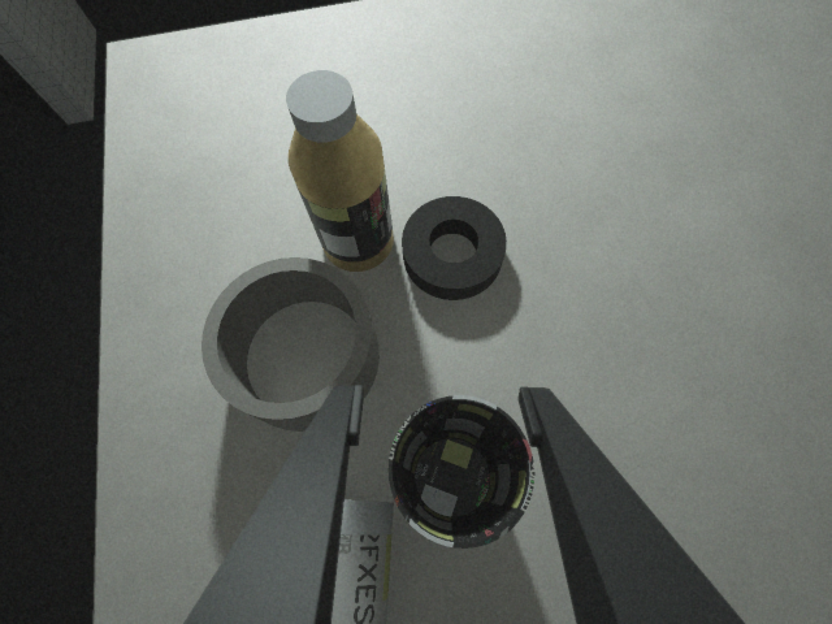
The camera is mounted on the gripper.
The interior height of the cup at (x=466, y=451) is 8 cm.
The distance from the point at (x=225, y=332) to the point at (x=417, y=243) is 13 cm.
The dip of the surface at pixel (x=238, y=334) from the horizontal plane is 90°.
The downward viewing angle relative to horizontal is 69°.
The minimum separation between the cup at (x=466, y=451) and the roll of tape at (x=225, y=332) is 4 cm.
